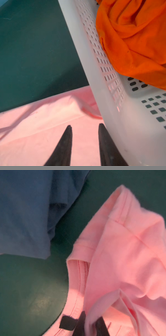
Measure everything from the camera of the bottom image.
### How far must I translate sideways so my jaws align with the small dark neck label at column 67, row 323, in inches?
Left: 1.2 in.

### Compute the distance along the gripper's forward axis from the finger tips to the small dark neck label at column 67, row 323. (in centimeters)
1.1 cm.

